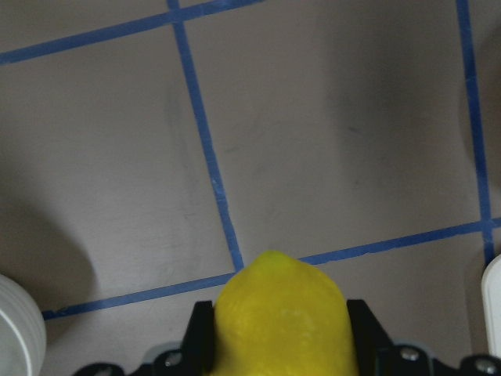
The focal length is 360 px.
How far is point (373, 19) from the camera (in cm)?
30.3
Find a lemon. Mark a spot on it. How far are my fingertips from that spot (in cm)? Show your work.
Where the fingertips would meet: pixel (278, 319), depth ≈ 16.0 cm
Lemon: pixel (282, 319), depth ≈ 13.2 cm
Ahead = object depth − fingertip depth = 13.2 − 16.0 = -2.8 cm
Right of the fingertips ≈ -0.1 cm
Down from the fingertips ≈ -1.0 cm
Distance = √(ahead² + right² + down²) = √((-2.8)² + (-0.1)² + (-1.0)²) = 3.0 cm
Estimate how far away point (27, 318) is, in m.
0.303
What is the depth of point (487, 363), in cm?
10.0
